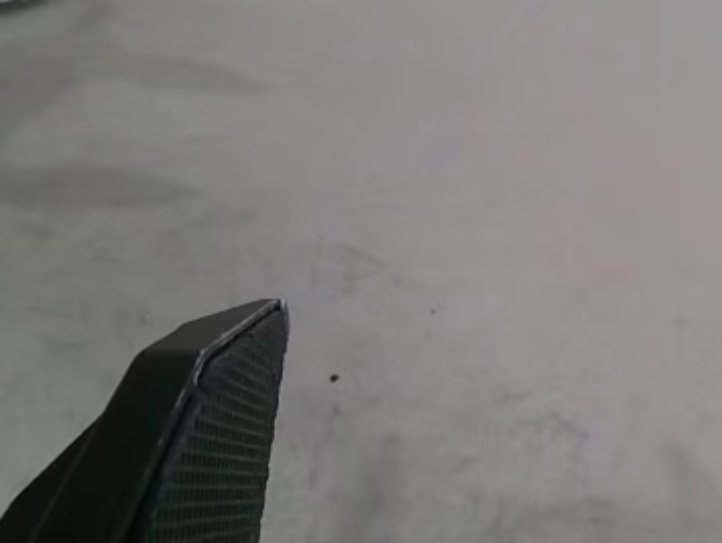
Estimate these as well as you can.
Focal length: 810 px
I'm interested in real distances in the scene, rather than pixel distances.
**The spot at x=100, y=171 from the spot at x=452, y=452, distance? A rough figure will do. Reply in plain English.**
roughly 6 in

**The spot at x=55, y=131 from the spot at x=574, y=190, distance? A rough figure will do. Reply in plain English.**
roughly 7 in

**The spot at x=251, y=257 from the spot at x=485, y=497, distance? A rough figure will do. Reply in plain English.**
roughly 4 in

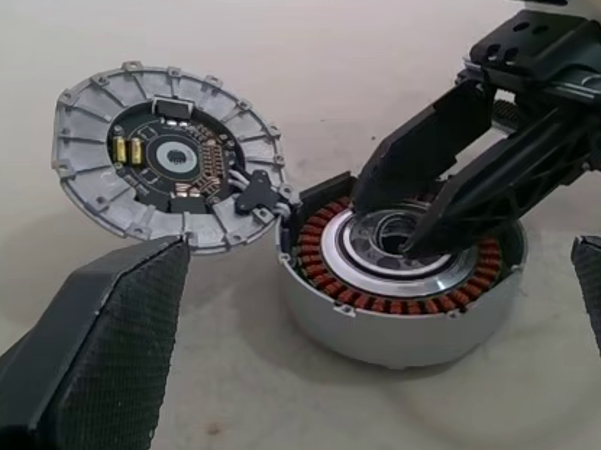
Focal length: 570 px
**The spot at x=443, y=191 from the spot at x=332, y=112, distance? A rough figure will do. Reply in plain English.**
roughly 7 in

**The spot at x=314, y=191 from the spot at x=519, y=361, distance? A rough figure will do. Reply in plain English.**
roughly 4 in

**The spot at x=356, y=345 from the spot at x=497, y=324, distance? A rough figure will do. Reply in plain English.**
roughly 2 in

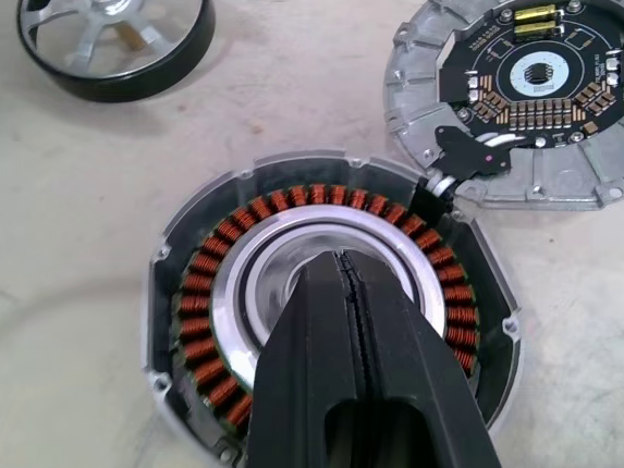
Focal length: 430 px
**The spot at x=48, y=403 from the spot at x=27, y=258, distance? A rough figure will do. Reply in plain English.**
roughly 2 in

**The spot at x=534, y=407 from the spot at x=256, y=184, distance? A rough figure will do. Reply in plain English.**
roughly 4 in

**The spot at x=601, y=53 from the spot at x=613, y=465, distance? A rough figure will do. Reply in plain English.**
roughly 5 in

